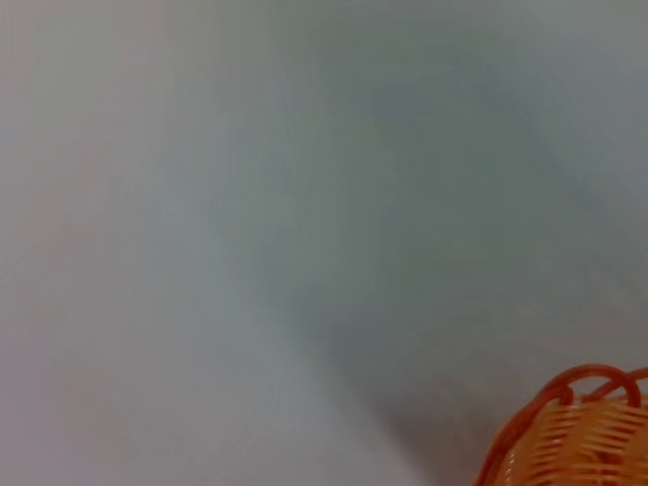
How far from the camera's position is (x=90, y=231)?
245 millimetres

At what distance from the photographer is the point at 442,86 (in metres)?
0.281

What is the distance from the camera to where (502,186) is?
26.8cm

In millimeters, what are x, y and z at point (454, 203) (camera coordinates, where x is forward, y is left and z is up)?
(264, -58, 18)

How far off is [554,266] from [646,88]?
104 mm

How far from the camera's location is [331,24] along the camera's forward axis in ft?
0.936

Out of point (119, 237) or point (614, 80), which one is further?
point (614, 80)

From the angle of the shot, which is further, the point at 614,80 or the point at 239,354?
the point at 614,80

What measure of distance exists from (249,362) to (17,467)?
0.087 meters

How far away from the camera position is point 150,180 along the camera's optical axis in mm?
254

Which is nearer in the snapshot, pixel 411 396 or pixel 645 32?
pixel 411 396

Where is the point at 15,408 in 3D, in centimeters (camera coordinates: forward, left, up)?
(22.2, 10.8, -5.8)

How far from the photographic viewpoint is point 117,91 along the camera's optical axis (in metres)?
0.265

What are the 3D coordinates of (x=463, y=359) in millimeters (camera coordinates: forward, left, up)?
(244, -57, -45)

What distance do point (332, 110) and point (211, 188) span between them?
64 millimetres

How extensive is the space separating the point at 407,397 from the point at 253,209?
9.7cm

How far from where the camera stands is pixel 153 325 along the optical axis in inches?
9.29

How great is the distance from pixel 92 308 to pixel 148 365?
31mm

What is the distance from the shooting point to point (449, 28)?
0.954 ft

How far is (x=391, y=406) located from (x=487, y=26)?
0.182 meters

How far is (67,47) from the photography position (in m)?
0.269
